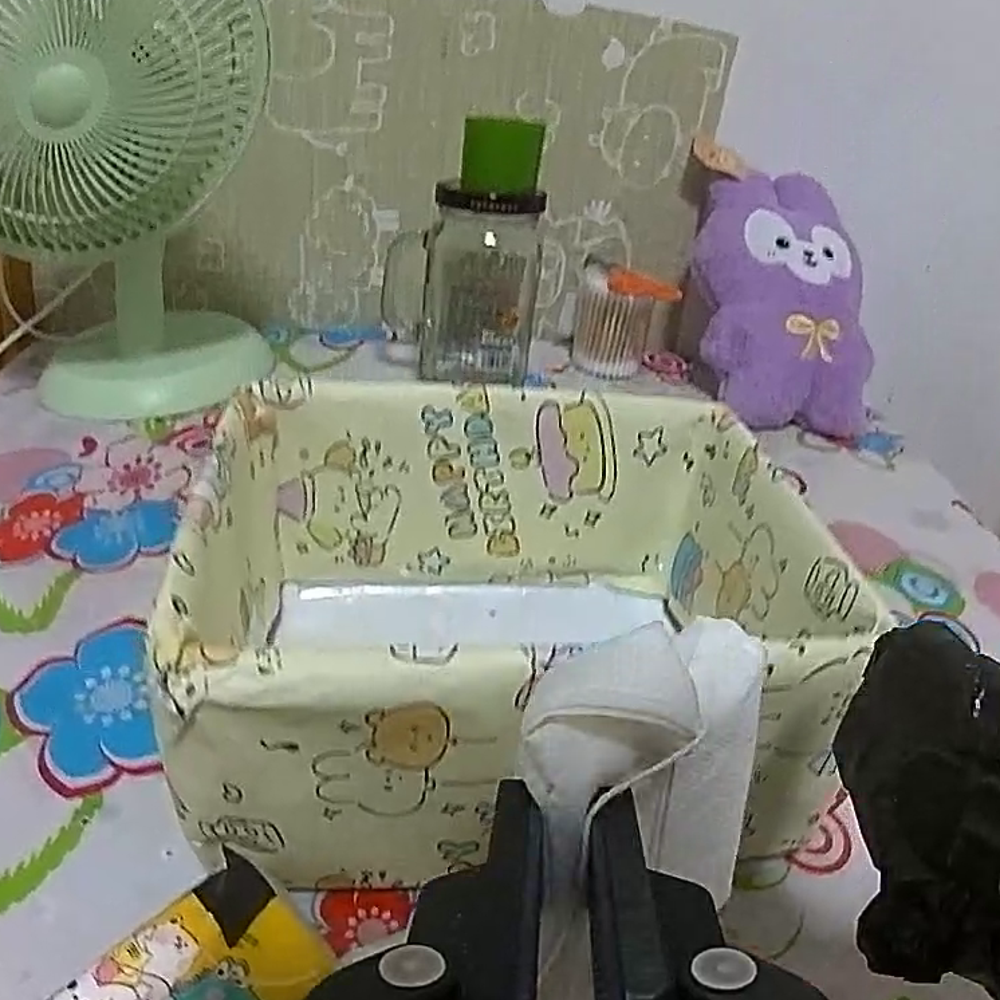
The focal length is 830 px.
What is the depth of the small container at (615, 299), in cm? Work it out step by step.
True size: about 6.1 cm
Edges: (576, 308), (653, 337)
Size in the image = sqrt((653 - 576)^2 + (337 - 308)^2) = 82 px
Depth = focal length * true size / size in the image = 830 * 6.1 / 82 = 61.7 cm
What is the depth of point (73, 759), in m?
0.253
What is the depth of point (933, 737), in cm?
14.3
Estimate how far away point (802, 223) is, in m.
0.562
